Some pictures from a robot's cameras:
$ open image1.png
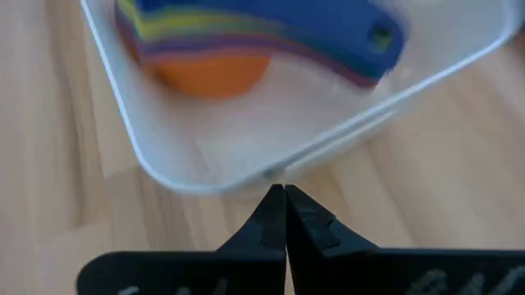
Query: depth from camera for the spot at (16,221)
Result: 16.7 centimeters
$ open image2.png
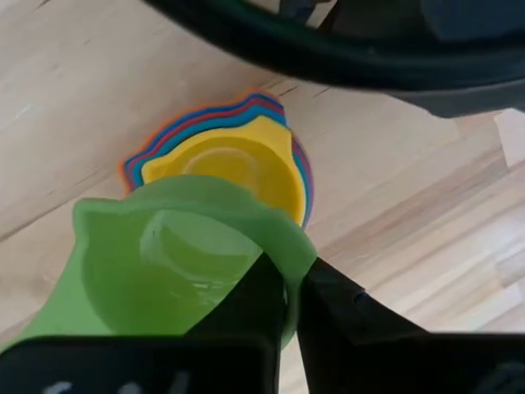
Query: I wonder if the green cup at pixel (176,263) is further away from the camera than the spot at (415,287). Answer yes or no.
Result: no
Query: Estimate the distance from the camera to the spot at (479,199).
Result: 25.5 centimeters
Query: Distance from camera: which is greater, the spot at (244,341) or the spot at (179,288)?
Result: the spot at (179,288)
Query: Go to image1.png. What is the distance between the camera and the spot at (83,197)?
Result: 16.8 centimeters
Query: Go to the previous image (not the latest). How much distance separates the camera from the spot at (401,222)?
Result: 14.5 centimeters
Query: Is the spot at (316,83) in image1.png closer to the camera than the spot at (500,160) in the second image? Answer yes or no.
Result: yes
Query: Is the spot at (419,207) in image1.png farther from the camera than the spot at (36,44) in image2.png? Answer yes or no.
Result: no
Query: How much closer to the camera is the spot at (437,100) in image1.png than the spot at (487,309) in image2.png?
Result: 12.2 centimeters
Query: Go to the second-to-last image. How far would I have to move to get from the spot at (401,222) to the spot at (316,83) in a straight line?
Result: 9.7 centimeters
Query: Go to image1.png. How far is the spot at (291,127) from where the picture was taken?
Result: 16.5 centimeters
